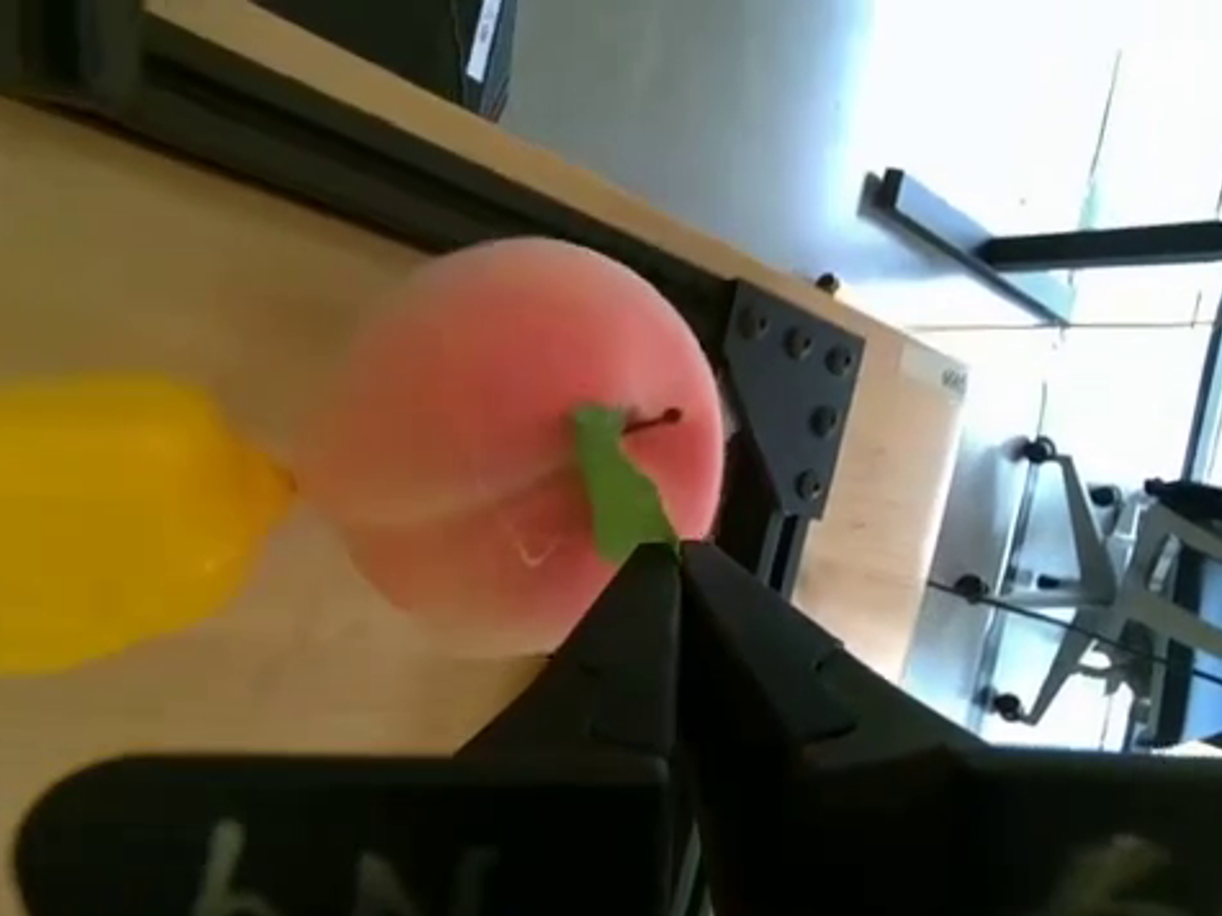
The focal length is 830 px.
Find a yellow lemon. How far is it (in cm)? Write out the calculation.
Pixel: (39, 526)
Opposite edges: (28, 385), (96, 657)
Size in pixels = sqrt((96 - 28)**2 + (657 - 385)**2) = 280 px
True size ~ 4.6 cm
Distance = focal length * true size / size in pixels = 830 * 4.6 / 280 = 13.6 cm
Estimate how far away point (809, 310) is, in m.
0.265
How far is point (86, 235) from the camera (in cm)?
16.0
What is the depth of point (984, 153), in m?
1.539
